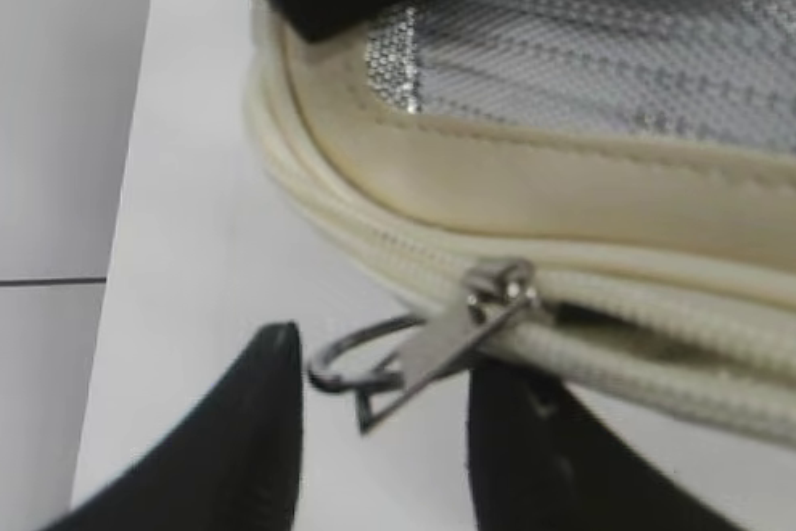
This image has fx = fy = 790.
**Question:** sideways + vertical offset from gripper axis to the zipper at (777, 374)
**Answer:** 0.039 m to the right, then 0.028 m up

